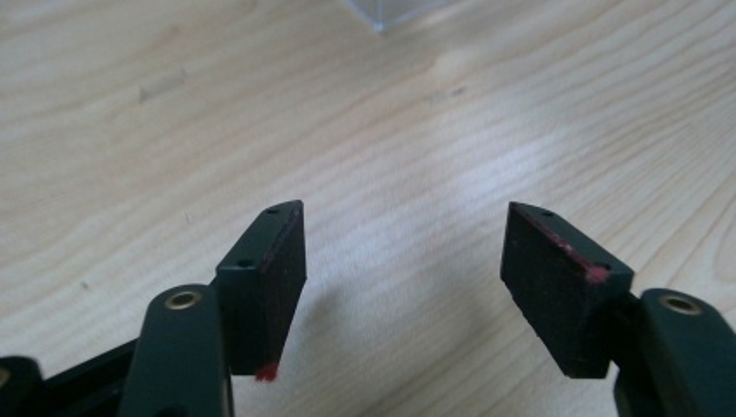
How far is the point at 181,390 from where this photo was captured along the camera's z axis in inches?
2.02

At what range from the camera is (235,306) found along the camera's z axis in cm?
7.6

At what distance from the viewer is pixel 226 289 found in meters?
0.075

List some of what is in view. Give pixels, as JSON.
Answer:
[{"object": "clear plate", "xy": [391, 13]}]
